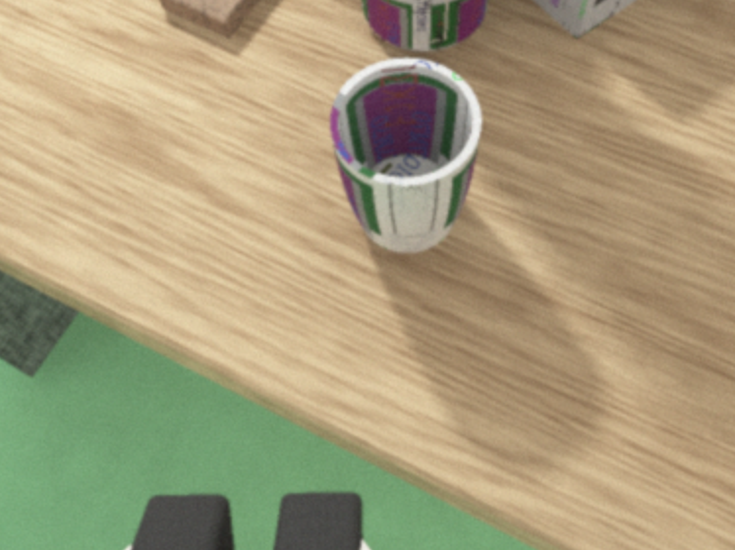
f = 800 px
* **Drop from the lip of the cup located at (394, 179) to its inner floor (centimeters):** 5.0 centimeters
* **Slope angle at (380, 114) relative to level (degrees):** 87 degrees
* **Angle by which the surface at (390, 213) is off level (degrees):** 87 degrees
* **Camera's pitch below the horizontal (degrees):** 67 degrees
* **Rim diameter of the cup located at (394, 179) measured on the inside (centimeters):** 4.2 centimeters
